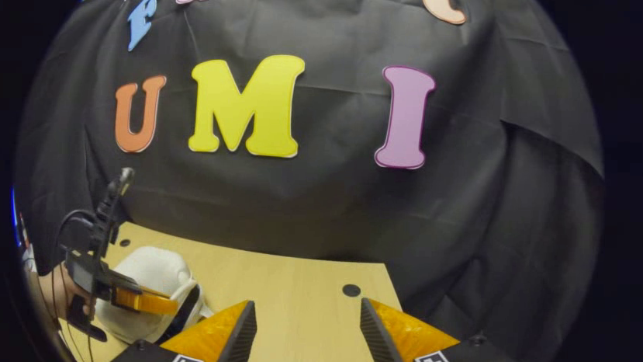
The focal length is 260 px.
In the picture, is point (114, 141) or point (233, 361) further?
point (114, 141)

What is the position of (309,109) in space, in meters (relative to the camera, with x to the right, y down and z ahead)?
(-0.029, -0.227, 0.683)

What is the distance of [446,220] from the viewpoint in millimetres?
783

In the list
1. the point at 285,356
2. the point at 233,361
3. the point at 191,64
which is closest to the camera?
the point at 233,361

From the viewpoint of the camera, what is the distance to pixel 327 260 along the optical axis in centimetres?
82.7

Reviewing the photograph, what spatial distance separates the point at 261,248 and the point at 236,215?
0.157 m

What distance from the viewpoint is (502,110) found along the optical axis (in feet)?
2.228

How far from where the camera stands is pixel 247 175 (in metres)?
0.742

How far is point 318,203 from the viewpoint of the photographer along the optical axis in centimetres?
76.5

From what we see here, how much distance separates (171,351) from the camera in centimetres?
6.5

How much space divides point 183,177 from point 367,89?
64.0 centimetres

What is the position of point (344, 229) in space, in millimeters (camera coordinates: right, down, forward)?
(76, 172, 797)

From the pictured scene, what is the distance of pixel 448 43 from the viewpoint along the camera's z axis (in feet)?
1.979

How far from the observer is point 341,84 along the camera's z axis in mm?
660

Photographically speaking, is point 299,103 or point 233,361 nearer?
point 233,361

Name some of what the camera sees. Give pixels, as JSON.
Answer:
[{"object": "suitcase", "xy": [152, 273]}]

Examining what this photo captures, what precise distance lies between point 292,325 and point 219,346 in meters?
0.537

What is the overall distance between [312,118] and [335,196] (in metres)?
0.263
